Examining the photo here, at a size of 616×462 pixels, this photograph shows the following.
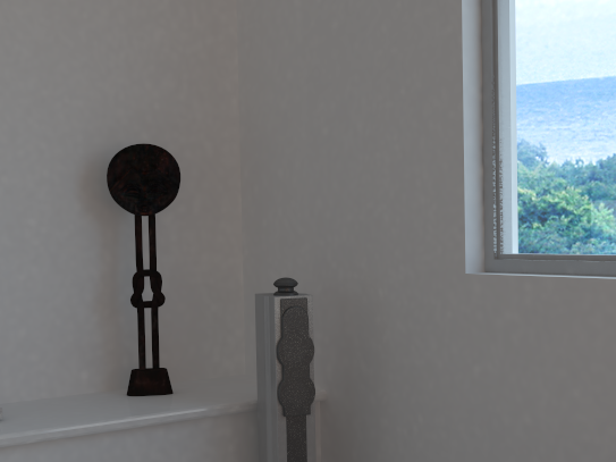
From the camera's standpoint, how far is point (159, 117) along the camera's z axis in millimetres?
4776

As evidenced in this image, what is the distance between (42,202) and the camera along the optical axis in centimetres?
440

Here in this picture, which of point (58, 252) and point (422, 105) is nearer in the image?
point (422, 105)

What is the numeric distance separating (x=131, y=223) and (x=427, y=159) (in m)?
1.47

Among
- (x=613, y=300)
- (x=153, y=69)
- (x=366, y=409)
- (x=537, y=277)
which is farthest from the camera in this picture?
(x=153, y=69)

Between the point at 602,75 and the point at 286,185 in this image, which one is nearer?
the point at 602,75

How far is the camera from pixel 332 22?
4.47 m

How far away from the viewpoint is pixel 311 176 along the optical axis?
15.1 feet

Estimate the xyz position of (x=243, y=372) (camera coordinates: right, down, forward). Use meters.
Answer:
(-0.33, 0.72, 5.06)

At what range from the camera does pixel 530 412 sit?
365 cm

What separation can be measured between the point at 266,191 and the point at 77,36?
115 centimetres

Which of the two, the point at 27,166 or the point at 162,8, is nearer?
the point at 27,166

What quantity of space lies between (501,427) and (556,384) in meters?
0.31

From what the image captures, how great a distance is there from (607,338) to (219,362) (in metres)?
2.14

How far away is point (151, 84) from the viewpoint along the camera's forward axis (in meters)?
4.75

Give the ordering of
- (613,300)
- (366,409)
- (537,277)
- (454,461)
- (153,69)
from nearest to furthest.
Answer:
(613,300), (537,277), (454,461), (366,409), (153,69)

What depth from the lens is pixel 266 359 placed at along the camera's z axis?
163 inches

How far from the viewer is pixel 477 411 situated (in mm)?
3846

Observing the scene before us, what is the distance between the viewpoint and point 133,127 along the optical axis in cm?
469

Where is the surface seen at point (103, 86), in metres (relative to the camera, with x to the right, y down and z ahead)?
(-0.94, -0.66, 4.60)

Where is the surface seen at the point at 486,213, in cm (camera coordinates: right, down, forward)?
(67, -6, 393)

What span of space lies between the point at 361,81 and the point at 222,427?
5.20ft

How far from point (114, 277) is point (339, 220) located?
42.6 inches
